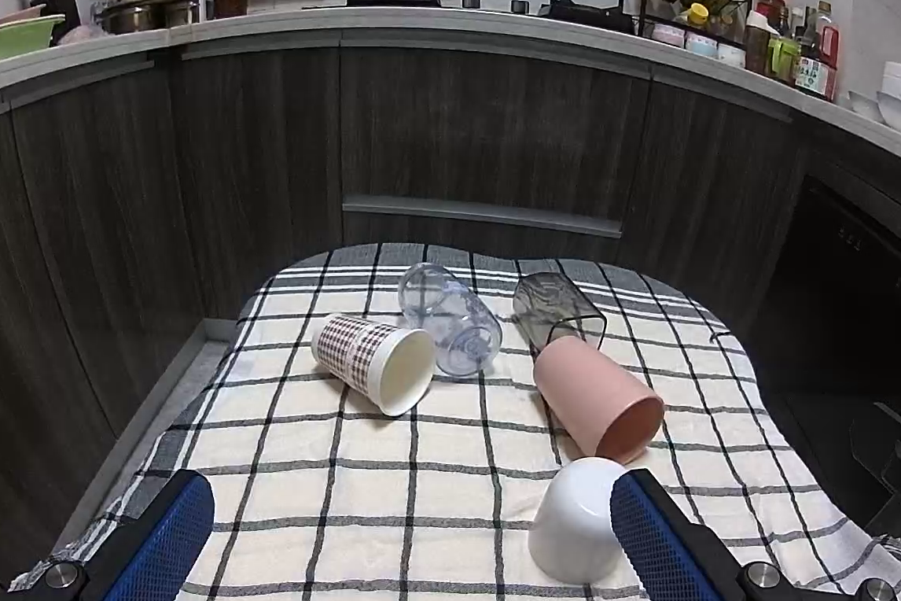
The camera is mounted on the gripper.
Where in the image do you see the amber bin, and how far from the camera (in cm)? No amber bin in view, so I can't say.
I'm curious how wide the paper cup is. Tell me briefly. The true width of the paper cup is 6.3 centimetres.
